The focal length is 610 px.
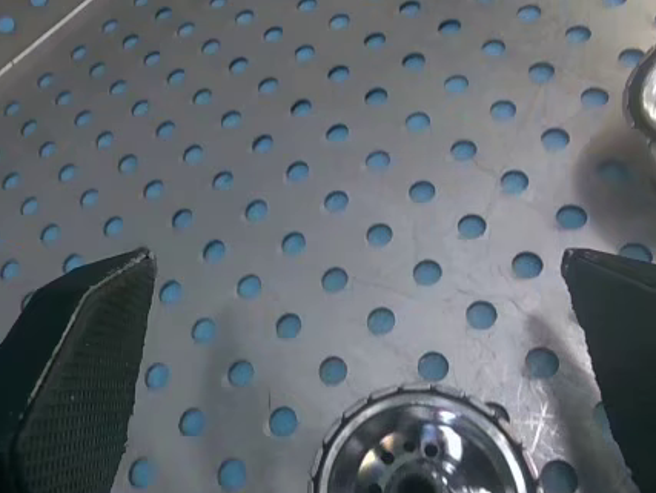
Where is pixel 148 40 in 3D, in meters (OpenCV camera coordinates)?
(-0.066, -0.076, 0.214)

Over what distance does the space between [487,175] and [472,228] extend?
0.016 meters

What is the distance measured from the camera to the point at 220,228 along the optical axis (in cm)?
17.0

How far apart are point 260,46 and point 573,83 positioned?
0.099 m

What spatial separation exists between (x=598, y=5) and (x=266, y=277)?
12.4cm

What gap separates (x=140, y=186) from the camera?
0.183 meters

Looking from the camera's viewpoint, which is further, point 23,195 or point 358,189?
point 23,195

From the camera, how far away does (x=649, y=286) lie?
0.271 feet

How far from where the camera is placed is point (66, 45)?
21.7cm

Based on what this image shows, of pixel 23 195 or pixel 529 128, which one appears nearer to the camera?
pixel 529 128

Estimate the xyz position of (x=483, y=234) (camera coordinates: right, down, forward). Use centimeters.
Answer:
(3.8, -0.3, 15.2)

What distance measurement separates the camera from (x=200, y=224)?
17.2 centimetres

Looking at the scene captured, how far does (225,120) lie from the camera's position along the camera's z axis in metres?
0.190

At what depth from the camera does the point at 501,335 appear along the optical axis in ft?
0.456

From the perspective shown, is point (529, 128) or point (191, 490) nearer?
point (191, 490)

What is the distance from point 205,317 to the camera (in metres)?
0.158

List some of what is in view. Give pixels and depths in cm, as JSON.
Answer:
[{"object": "metal rollers", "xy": [427, 490], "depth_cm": 12.6}]

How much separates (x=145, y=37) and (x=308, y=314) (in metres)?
0.129
